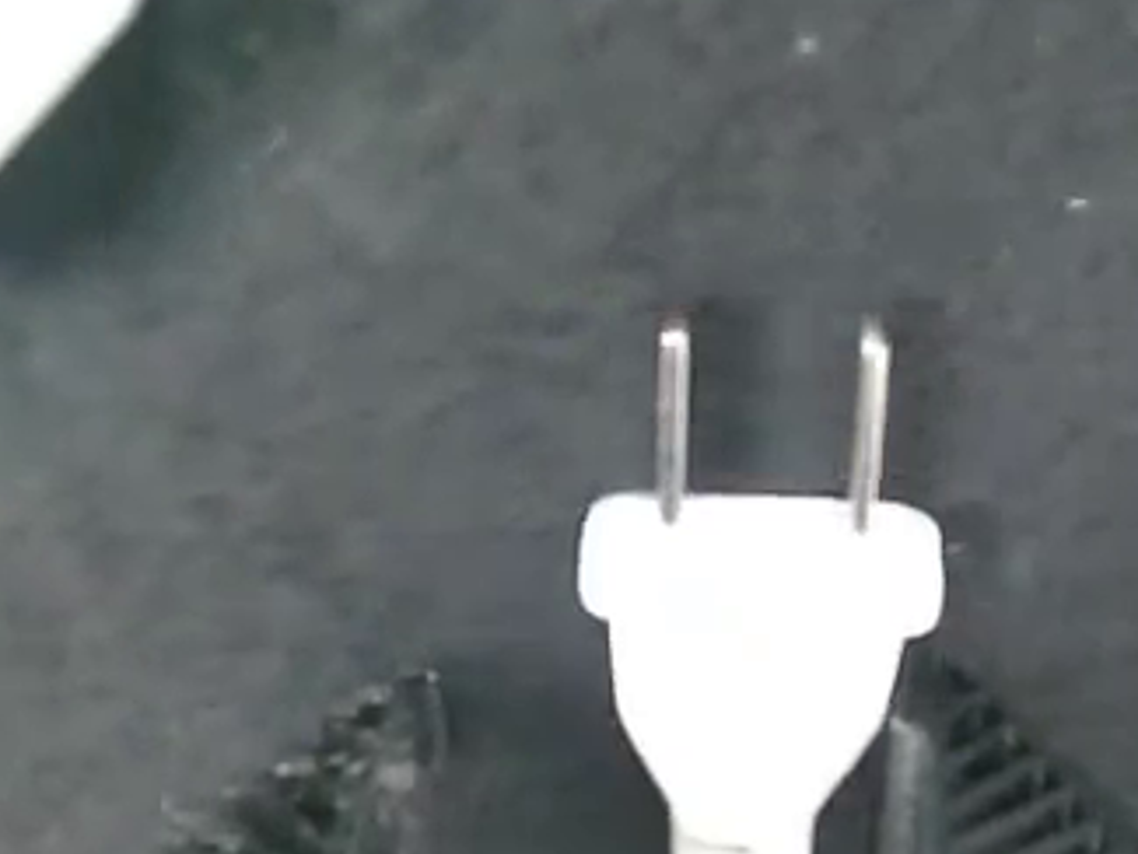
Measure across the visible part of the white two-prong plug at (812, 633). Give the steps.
Physical span ~ 2.4 cm
Endpoints: (615, 686), (940, 599)
Apparent span = sqrt((940 - 615)**2 + (686 - 599)**2) = 336 px
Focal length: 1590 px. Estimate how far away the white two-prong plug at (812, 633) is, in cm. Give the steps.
Distance from the camera = focal length * physical span / apparent span = 1590 * 2.4 / 336 = 11.4 cm
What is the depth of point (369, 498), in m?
0.113
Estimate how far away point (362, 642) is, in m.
0.118
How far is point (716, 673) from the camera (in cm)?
11.0
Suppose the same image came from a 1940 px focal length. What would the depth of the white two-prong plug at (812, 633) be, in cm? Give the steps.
Distance from the camera = focal length * physical span / apparent span = 1940 * 2.4 / 336 = 13.9 cm
